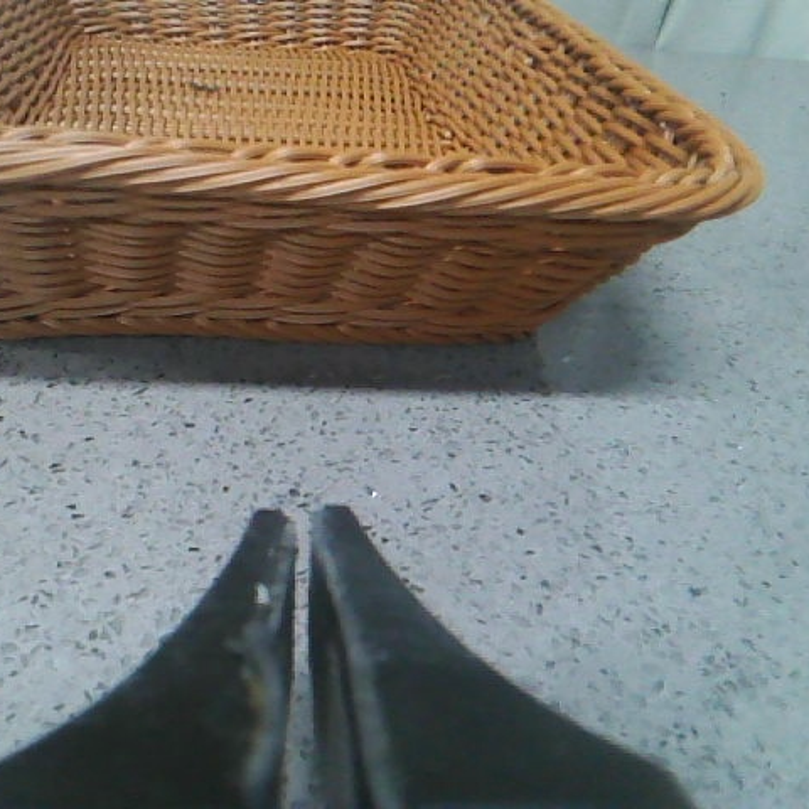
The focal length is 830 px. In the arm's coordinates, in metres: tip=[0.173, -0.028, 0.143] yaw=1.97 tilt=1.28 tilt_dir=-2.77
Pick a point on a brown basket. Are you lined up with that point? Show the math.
Brown basket: pixel (251, 236)
Where the gripper would land, going straight down: (268, 751)
Error right in the image ≈ -0.011 m
Error up in the image ≈ 0.097 m
Image right, in the arm's axes = (cos(yaw), sin(yaw)) = (cos(1.97), sin(1.97)) = (-0.389, 0.921)
Image up, in the arm's axes = (-sin(yaw), cos(yaw)) = (-0.921, -0.389)
Move = error right × image right + error up × image up = -0.011 × (-0.389, 0.921) + 0.097 × (-0.921, -0.389) = (-0.085, -0.048) m
Target = tip + move = (0.173, -0.028) + (-0.085, -0.048) = (0.088, -0.076) m
Distance to move = √((-0.085)² + (-0.048)²) = 0.098 m
Lined up (within 0.02 m)? 0.098 ≥ 0.02, so no
